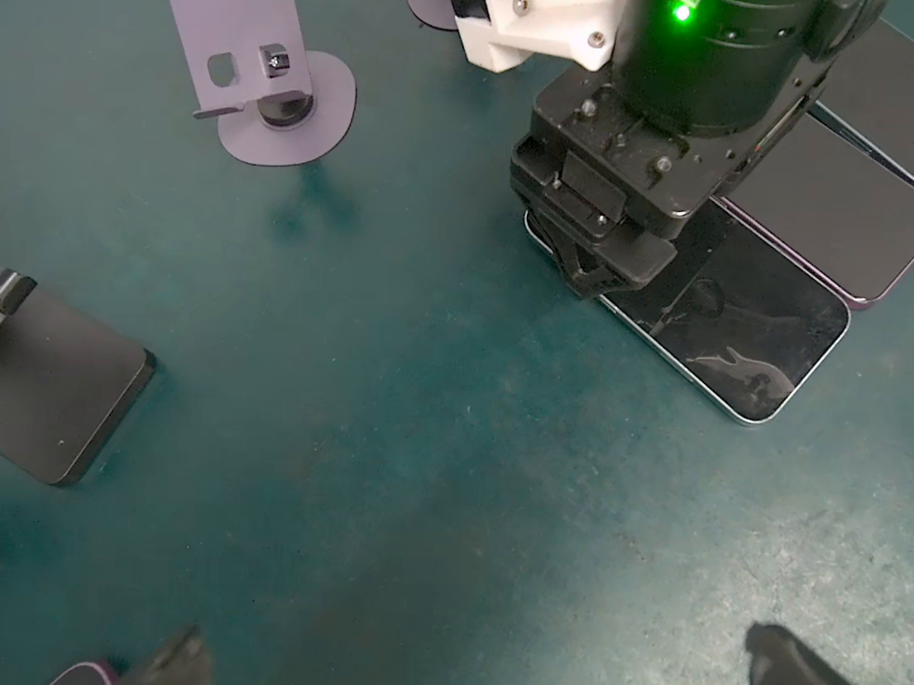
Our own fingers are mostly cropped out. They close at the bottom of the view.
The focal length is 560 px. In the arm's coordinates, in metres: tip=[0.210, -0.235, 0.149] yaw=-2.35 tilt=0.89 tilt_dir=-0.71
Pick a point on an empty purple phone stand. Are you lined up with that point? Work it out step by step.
Empty purple phone stand: at (251, 31)
Going straight down, the gripper lands at: (496, 636)
Error right in the picture ≈ -0.113 m
Error up in the picture ≈ 0.250 m
Picture right, in the arm's axes = (cos(yaw), sin(yaw)) = (cos(-2.35), sin(-2.35)) = (-0.703, -0.711)
Picture up, in the arm's axes = (-sin(yaw), cos(yaw)) = (0.711, -0.703)
Move = error right × picture right + error up × picture up = -0.113 × (-0.703, -0.711) + 0.250 × (0.711, -0.703) = (0.257, -0.095) m
New position = tip + move = (0.210, -0.235) + (0.257, -0.095) = (0.467, -0.330) m
Length of the move = √(0.257² + (-0.095)²) = 0.274 m
Lined up (within 0.02 m)? 0.274 ≥ 0.02, so no
